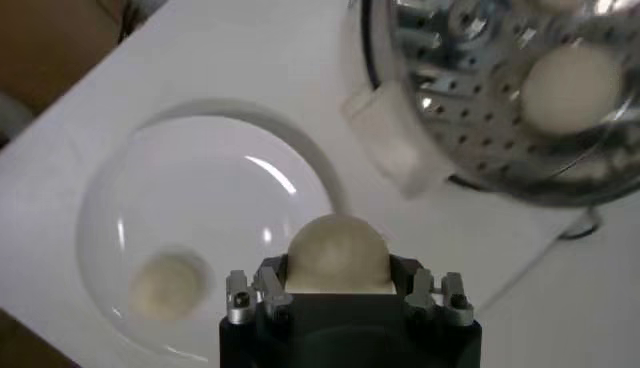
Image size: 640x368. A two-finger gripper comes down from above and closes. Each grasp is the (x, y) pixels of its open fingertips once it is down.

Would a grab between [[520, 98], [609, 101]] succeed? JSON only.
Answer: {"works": true}

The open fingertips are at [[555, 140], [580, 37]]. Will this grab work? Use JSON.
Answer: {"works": true}

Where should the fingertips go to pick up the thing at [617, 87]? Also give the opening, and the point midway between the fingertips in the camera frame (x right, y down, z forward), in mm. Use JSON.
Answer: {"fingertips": [[566, 141], [571, 36]], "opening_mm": 90, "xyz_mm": [217, -84, 287]}

